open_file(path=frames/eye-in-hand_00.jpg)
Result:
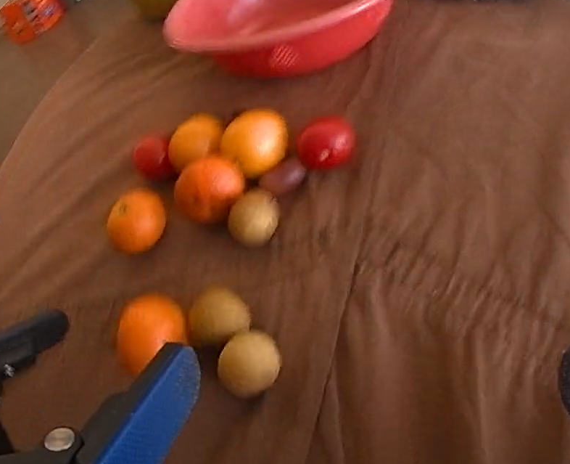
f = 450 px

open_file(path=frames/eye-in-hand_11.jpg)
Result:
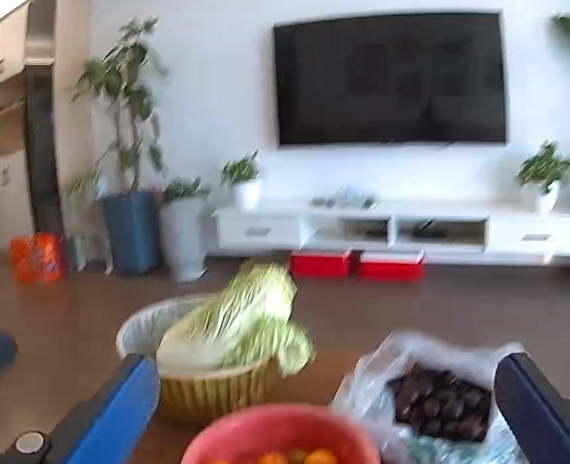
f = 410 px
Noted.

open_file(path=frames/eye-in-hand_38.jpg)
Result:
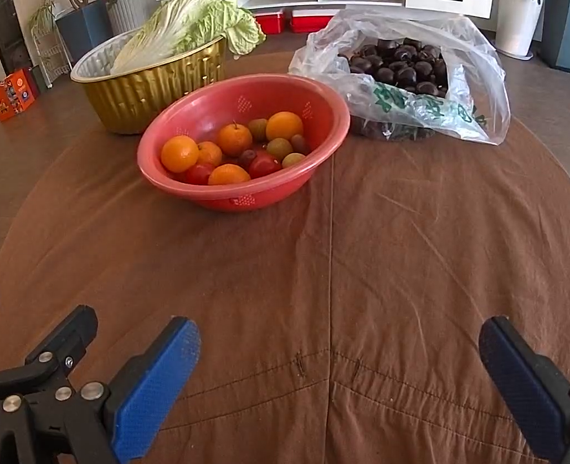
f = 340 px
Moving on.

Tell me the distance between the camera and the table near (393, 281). 24 centimetres
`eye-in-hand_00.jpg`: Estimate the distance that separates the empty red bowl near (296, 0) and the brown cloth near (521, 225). 30 centimetres
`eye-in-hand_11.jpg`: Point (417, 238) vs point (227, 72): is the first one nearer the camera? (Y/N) Y
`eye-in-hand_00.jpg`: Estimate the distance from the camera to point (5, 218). 35 centimetres
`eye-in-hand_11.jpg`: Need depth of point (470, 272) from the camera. 222 centimetres
